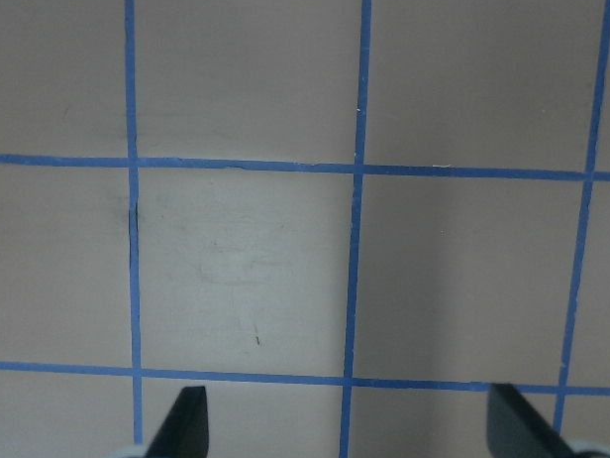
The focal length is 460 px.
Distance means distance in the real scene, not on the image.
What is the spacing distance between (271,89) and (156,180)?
6.16 inches

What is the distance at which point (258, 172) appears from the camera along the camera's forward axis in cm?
48.9

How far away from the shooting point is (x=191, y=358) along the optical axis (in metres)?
0.522

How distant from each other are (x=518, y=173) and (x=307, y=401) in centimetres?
34.1

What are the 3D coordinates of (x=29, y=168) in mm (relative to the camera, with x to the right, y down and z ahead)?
(-298, -66, 497)

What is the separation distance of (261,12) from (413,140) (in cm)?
20.3

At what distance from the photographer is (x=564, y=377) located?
0.509m

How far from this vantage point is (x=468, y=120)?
0.473m

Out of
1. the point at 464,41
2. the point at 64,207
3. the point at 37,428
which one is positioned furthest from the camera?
the point at 37,428

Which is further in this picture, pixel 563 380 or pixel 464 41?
pixel 563 380

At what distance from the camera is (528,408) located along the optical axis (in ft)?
0.412

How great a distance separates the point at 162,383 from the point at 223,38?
0.385 m

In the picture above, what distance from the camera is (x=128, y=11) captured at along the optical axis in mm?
470

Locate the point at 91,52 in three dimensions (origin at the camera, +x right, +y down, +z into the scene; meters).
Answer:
(-0.222, -0.184, 0.477)

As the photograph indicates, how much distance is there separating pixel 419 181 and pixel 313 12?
0.205 m

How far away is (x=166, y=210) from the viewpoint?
499 millimetres

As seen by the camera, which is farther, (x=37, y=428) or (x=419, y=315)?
(x=37, y=428)

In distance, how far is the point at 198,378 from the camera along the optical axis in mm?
525

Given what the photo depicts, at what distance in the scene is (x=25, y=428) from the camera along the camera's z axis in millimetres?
542

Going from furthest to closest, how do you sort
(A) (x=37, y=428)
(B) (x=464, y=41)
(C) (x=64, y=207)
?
(A) (x=37, y=428) > (C) (x=64, y=207) > (B) (x=464, y=41)

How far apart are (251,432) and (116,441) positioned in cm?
16.0

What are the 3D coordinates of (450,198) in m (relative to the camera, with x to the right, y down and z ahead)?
(0.154, -0.032, 0.486)

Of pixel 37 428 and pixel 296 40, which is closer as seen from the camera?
pixel 296 40
